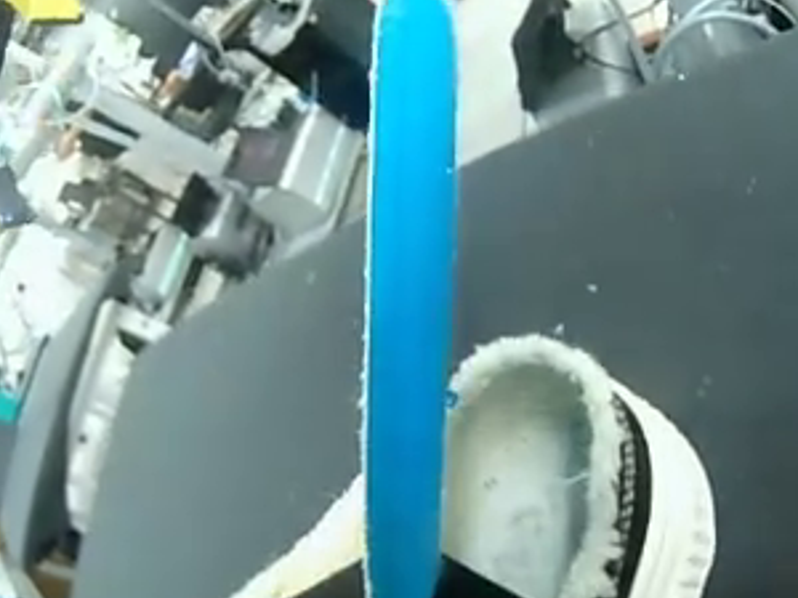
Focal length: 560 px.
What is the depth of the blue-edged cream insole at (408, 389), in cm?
7.0
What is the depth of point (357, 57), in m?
1.847
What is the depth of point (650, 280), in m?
0.166
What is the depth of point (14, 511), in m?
1.119
